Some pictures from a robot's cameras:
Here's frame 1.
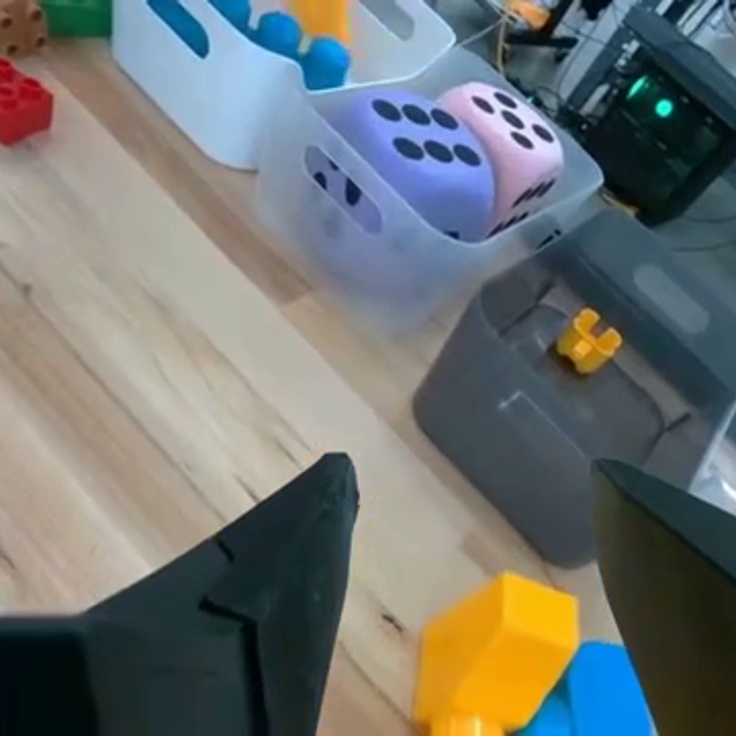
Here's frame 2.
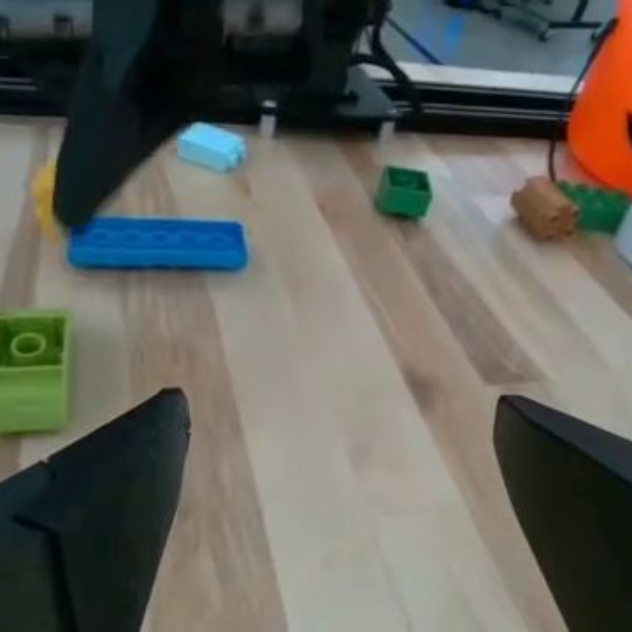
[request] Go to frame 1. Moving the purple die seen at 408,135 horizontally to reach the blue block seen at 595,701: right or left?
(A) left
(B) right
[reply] B
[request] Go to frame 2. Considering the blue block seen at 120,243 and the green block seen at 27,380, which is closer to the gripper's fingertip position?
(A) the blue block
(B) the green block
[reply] B
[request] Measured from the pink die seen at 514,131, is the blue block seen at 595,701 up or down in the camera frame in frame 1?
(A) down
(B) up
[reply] A
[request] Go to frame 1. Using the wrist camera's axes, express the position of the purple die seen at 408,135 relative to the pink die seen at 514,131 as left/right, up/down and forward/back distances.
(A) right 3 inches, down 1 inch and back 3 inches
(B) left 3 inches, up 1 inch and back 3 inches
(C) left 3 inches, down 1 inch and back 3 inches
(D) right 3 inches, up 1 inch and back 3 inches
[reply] C
